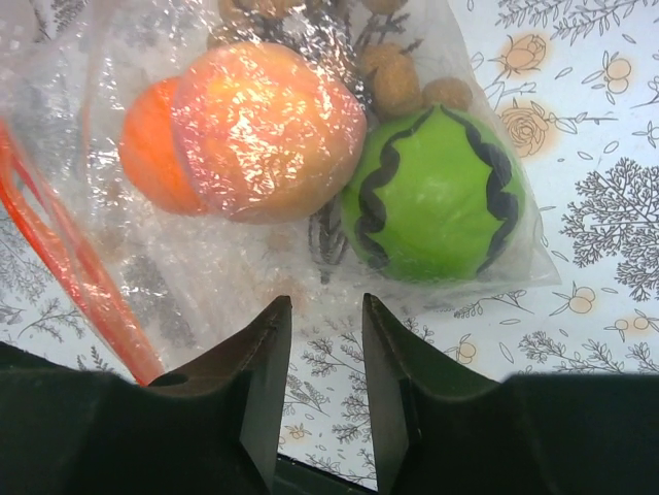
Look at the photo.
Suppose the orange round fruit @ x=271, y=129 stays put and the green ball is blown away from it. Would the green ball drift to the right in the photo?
yes

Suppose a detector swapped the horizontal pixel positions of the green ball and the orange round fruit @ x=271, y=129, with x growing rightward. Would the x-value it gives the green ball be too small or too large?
too small

